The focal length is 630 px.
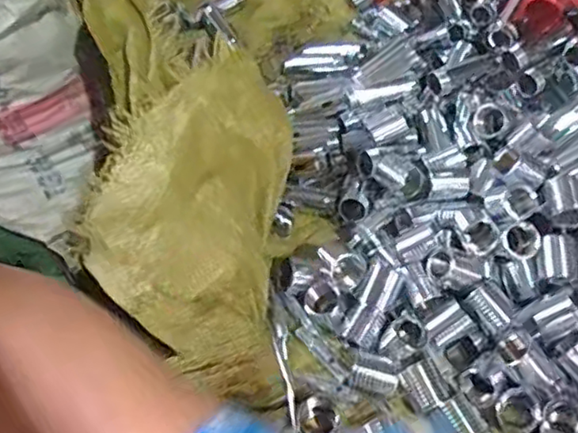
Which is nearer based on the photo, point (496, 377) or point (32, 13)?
point (496, 377)

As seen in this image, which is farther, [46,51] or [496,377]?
[46,51]

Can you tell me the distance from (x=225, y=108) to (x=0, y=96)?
29.5cm

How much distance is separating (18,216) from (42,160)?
0.268 feet

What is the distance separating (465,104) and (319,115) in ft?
0.46

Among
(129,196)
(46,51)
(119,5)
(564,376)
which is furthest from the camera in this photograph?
(46,51)

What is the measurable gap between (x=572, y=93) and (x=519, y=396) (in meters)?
0.27

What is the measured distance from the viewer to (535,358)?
44.3 cm

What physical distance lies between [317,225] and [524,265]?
0.17 metres

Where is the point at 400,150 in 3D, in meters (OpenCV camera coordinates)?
(0.098, -0.058, 0.547)

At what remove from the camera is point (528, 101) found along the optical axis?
0.54 m

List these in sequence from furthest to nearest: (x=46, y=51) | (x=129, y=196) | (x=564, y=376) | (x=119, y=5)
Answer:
(x=46, y=51)
(x=119, y=5)
(x=129, y=196)
(x=564, y=376)

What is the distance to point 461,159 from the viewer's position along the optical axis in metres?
0.53

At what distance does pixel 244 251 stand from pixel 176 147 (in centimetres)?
9.3

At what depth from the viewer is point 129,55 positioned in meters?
0.58

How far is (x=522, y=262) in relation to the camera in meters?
0.47

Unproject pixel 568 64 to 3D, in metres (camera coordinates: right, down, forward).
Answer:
(0.245, -0.133, 0.536)

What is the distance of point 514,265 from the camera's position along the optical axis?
1.567ft

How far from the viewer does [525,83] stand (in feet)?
1.78

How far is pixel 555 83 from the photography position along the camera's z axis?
540 mm

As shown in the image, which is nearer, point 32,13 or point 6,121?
point 32,13

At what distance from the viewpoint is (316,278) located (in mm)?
485

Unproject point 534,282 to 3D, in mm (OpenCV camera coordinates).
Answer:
(187, 51, 472)
